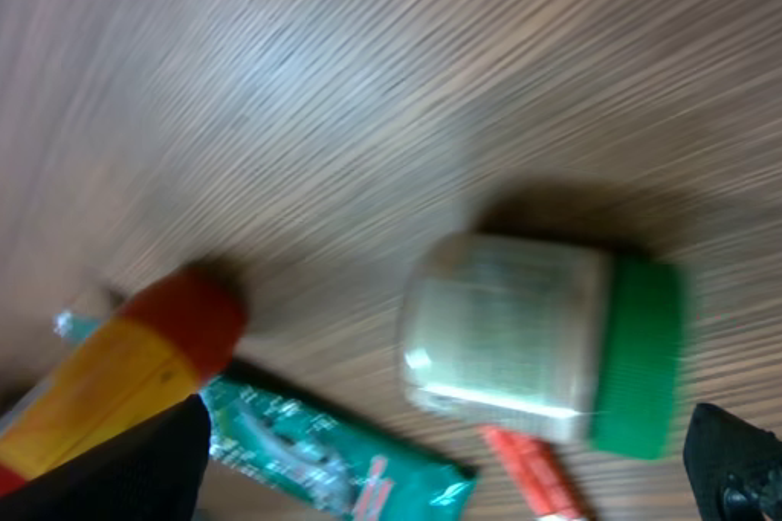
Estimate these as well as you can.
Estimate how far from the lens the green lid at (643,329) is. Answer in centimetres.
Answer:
15.0 centimetres.
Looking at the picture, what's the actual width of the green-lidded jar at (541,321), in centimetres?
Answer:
8.7 centimetres.
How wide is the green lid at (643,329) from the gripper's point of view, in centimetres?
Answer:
2.3 centimetres.
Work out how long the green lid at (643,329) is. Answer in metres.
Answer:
0.063 metres.
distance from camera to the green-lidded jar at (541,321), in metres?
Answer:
0.154 metres.
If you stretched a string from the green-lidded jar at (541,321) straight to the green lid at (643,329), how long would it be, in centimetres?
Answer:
3.1 centimetres.
